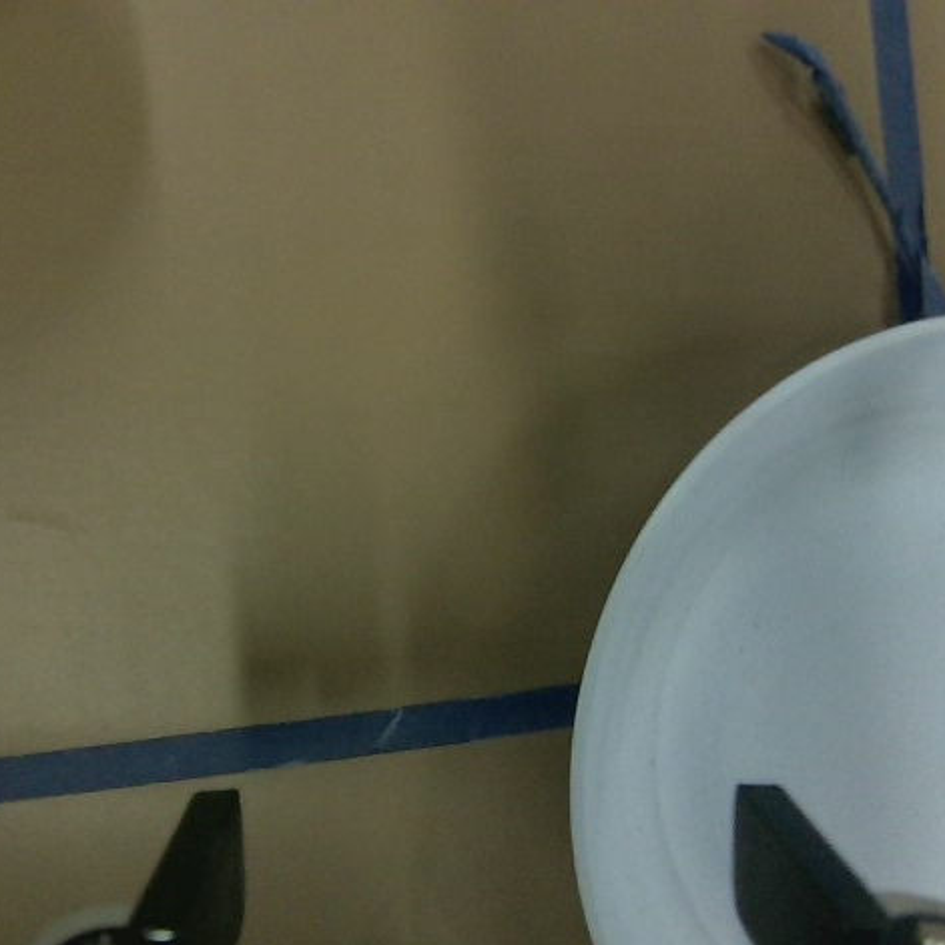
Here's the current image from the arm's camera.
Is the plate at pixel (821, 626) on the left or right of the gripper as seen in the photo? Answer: right
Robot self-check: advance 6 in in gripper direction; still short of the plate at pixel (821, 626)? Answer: No.
